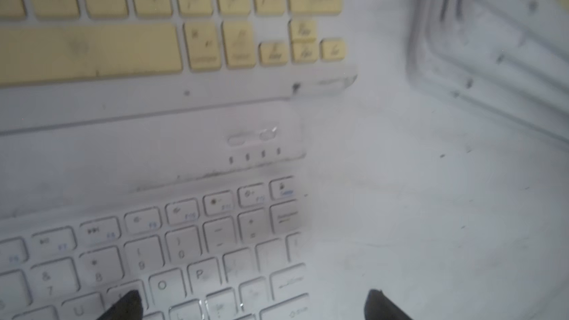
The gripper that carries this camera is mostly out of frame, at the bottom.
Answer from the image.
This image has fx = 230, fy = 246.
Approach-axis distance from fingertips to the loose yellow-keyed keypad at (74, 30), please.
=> The loose yellow-keyed keypad at (74, 30) is 4 cm ahead.
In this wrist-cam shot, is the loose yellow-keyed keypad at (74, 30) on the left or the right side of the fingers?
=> Left, as far as I can tell.
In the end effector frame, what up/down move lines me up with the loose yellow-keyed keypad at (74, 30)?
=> I'd say 10 cm up.
